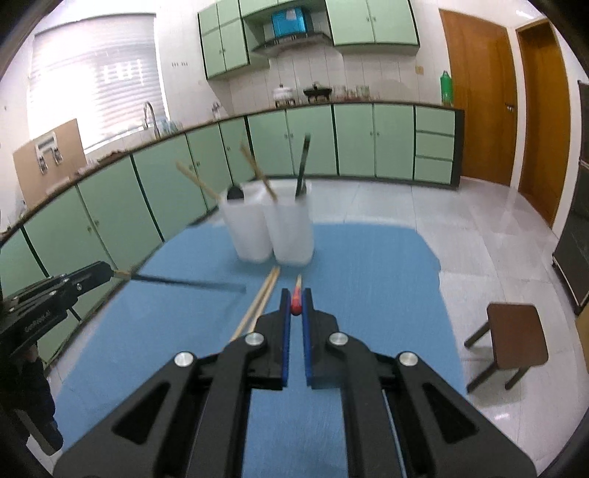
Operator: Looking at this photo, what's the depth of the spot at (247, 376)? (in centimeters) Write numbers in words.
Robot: seven centimetres
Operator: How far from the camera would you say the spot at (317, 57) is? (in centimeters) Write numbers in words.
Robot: one hundred ninety centimetres
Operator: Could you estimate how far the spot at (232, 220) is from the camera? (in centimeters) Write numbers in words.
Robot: thirty-six centimetres
